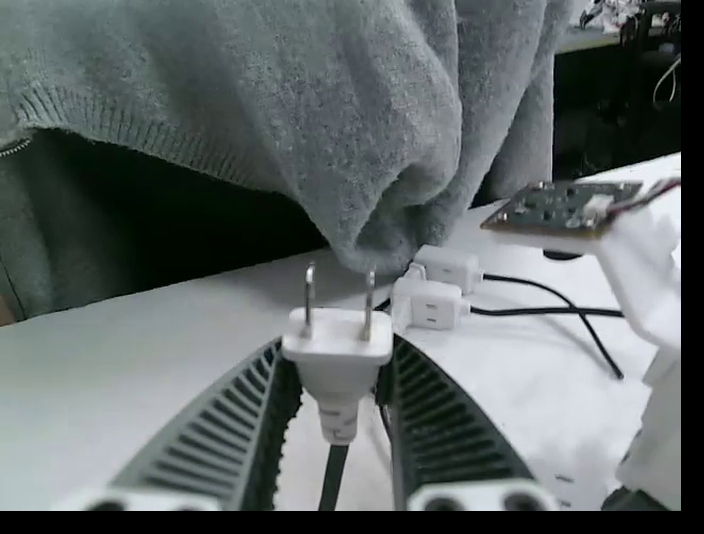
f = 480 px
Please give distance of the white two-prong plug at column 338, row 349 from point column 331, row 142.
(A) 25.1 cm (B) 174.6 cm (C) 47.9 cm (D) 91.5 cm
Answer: A
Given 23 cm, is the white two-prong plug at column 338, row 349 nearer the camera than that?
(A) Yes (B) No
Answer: A
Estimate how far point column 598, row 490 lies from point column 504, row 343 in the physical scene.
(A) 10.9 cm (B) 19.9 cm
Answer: A
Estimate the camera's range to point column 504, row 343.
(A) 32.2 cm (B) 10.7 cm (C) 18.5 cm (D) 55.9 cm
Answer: A
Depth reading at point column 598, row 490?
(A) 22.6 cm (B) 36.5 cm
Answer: A
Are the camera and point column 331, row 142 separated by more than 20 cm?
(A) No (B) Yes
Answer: B
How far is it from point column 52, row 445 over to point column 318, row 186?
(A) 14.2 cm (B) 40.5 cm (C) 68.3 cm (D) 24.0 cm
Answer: D
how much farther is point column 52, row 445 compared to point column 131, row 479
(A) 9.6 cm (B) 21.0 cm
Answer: B
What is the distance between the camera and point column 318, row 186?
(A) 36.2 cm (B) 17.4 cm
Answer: A
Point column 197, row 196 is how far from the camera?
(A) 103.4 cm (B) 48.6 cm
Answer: B
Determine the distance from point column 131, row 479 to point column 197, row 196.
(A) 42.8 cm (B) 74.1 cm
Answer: A
